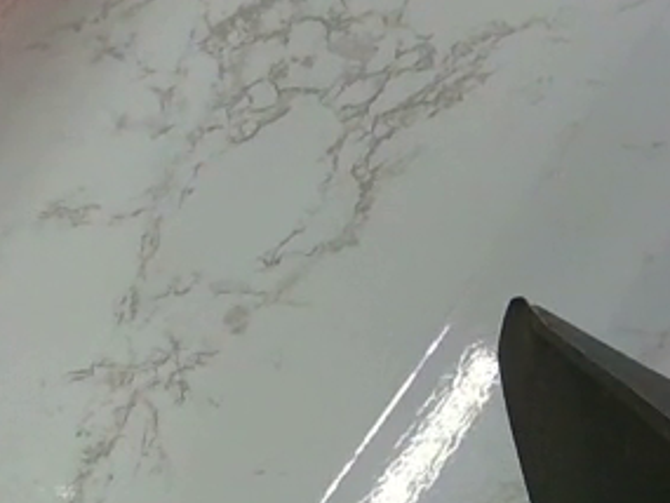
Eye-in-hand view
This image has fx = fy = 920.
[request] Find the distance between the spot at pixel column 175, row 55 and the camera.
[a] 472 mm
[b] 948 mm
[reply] a
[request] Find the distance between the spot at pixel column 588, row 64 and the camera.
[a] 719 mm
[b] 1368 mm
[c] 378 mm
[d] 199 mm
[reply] c
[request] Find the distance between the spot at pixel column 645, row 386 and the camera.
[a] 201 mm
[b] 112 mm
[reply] b
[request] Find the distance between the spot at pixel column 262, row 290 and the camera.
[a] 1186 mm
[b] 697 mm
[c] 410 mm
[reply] c
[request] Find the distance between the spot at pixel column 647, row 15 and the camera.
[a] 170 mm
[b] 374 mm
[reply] b
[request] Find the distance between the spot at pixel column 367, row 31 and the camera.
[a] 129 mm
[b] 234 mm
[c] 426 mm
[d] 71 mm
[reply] c
